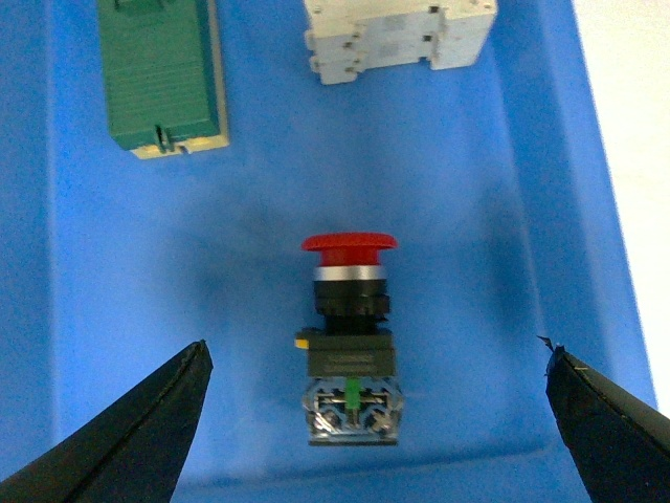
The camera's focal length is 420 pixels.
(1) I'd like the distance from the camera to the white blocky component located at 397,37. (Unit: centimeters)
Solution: Maybe 17.5cm.
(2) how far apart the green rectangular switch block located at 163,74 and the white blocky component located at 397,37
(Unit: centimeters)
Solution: About 9.8cm, straight-line.
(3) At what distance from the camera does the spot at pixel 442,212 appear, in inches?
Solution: Roughly 7.3in from the viewpoint.
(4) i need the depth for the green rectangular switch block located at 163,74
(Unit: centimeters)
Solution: Depth: 17.0cm.
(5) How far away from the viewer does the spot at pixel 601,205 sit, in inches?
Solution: Estimated at 6.1in.
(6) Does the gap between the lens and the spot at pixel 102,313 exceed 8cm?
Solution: yes
